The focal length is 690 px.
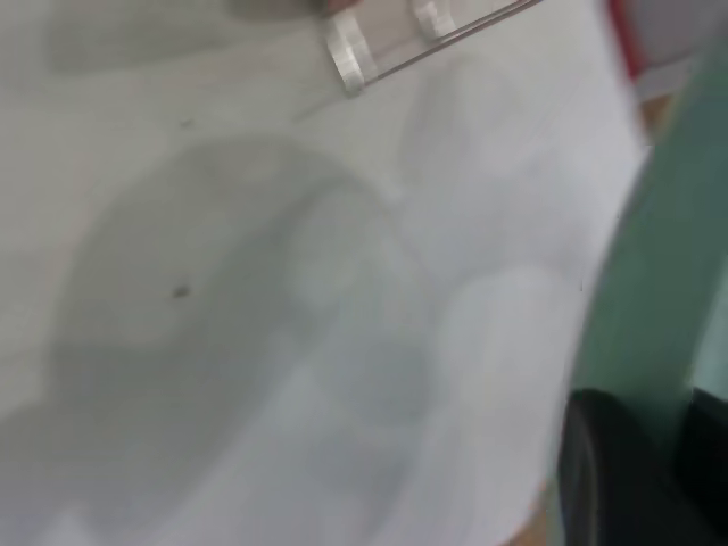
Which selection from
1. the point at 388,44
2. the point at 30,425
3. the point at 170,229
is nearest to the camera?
the point at 30,425

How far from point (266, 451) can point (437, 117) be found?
215 millimetres

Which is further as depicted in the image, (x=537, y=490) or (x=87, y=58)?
(x=537, y=490)

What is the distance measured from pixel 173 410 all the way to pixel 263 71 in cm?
14.8

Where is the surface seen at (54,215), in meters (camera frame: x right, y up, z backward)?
(-0.103, 0.021, -0.229)

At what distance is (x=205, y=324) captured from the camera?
270 millimetres

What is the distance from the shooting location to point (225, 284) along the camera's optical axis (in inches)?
10.97

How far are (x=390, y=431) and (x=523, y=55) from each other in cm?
28.8

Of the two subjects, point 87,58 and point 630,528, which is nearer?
point 630,528

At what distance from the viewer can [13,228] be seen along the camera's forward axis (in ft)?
0.718

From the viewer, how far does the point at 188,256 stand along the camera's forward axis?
266 millimetres

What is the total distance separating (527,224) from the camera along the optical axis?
1.560 ft

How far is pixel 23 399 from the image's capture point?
216 millimetres

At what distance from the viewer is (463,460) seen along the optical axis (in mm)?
398

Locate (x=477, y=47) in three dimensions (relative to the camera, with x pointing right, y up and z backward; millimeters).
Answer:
(66, 146, -437)

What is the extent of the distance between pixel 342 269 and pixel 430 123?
0.376 ft

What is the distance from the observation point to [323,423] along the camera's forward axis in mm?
315

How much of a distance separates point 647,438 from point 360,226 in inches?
9.70

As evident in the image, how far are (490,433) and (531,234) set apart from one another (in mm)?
142

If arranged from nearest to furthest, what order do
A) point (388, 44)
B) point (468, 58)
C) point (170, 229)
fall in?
point (170, 229) < point (388, 44) < point (468, 58)

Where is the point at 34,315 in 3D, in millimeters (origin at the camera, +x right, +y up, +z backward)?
(-106, -11, -221)

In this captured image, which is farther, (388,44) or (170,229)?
(388,44)

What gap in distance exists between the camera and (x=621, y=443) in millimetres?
106
